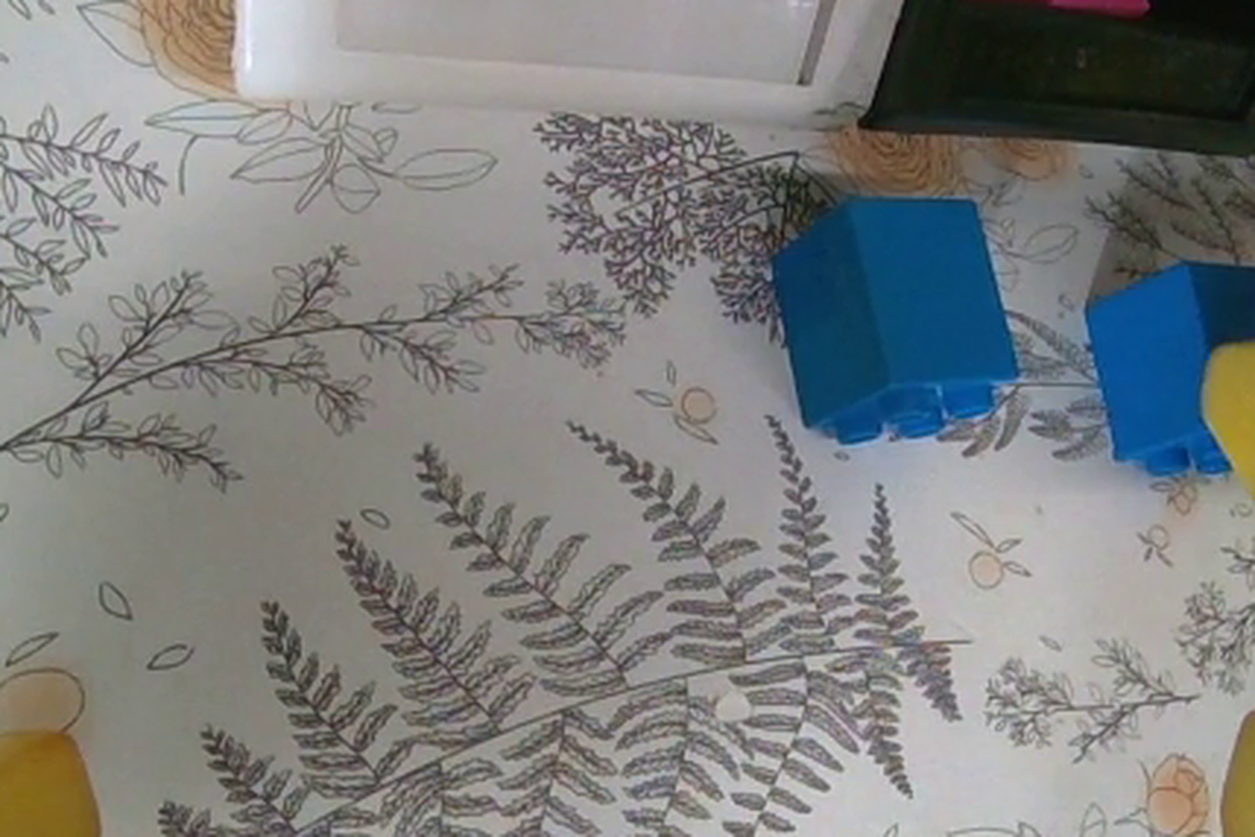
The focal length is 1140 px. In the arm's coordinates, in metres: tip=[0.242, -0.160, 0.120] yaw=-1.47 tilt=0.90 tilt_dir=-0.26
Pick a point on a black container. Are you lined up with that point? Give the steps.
Black container: pixel (1095, 100)
Spot straight below the gripper: (390, 796)
Error right in the image ~ 0.139 m
Error up in the image ~ 0.143 m
Image right, in the arm's axes = (cos(yaw), sin(yaw)) = (cos(-1.47), sin(-1.47)) = (0.101, -0.995)
Image up, in the arm's axes = (-sin(yaw), cos(yaw)) = (0.995, 0.101)
Move = error right * image right + error up * image up = 0.139 * (0.101, -0.995) + 0.143 * (0.995, 0.101) = (0.156, -0.124) m
Target = tip + move = (0.242, -0.160) + (0.156, -0.124) = (0.398, -0.284) m
Distance to move = sqrt(0.156**2 + (-0.124)**2) = 0.199 m
Lined up (within 0.02 m)? 0.199 >= 0.02, so no
